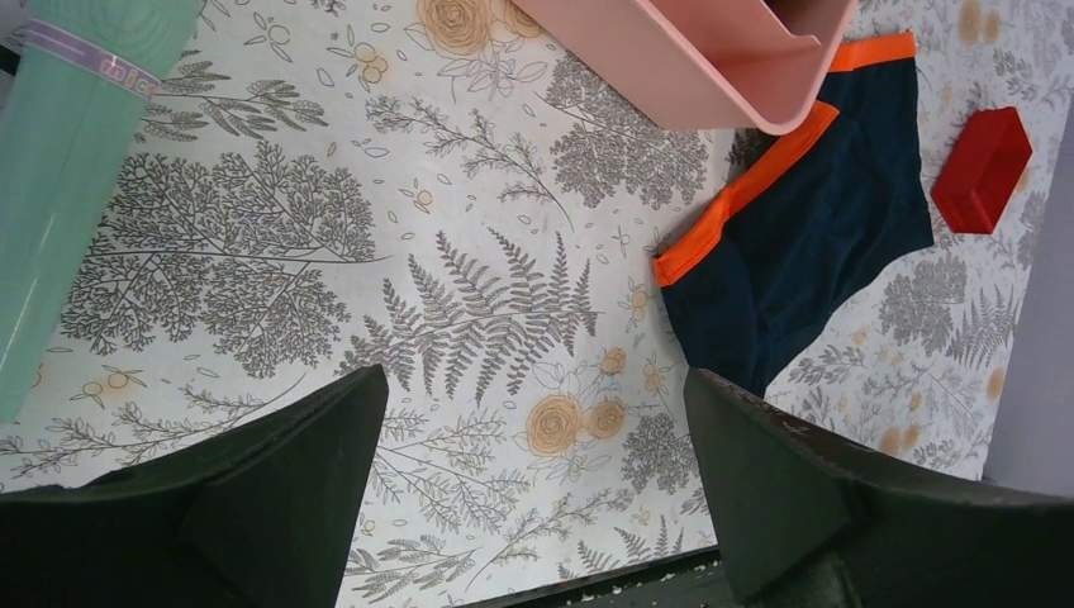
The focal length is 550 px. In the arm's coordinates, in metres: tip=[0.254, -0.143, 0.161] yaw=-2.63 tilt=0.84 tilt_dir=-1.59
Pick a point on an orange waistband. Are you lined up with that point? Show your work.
Orange waistband: pixel (882, 50)
Going straight down, the gripper lands at: (389, 302)
Offset right in the picture ~ 0.390 m
Offset up in the picture ~ 0.173 m
Picture right, in the arm's axes = (cos(yaw), sin(yaw)) = (cos(-2.63), sin(-2.63)) = (-0.872, -0.490)
Picture up, in the arm's axes = (-sin(yaw), cos(yaw)) = (0.490, -0.872)
Move = offset right * picture right + offset up * picture up = 0.390 * (-0.872, -0.490) + 0.173 * (0.490, -0.872) = (-0.255, -0.342) m
Target = tip + move = (0.254, -0.143) + (-0.255, -0.342) = (-0.001, -0.485) m
Length of the move = sqrt((-0.255)**2 + (-0.342)**2) = 0.427 m
Lined up (within 0.02 m)? 0.427 >= 0.02, so no
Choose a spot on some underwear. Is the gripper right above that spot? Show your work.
Underwear: pixel (818, 218)
Going straight down, the gripper lands at: (389, 302)
Offset right in the picture ~ 0.319 m
Offset up in the picture ~ 0.042 m
Picture right, in the arm's axes = (cos(yaw), sin(yaw)) = (cos(-2.63), sin(-2.63)) = (-0.872, -0.490)
Picture up, in the arm's axes = (-sin(yaw), cos(yaw)) = (0.490, -0.872)
Move = offset right * picture right + offset up * picture up = 0.319 * (-0.872, -0.490) + 0.042 * (0.490, -0.872) = (-0.258, -0.193) m
Target = tip + move = (0.254, -0.143) + (-0.258, -0.193) = (-0.004, -0.336) m
Length of the move = sqrt((-0.258)**2 + (-0.193)**2) = 0.322 m
Lined up (within 0.02 m)? 0.322 >= 0.02, so no
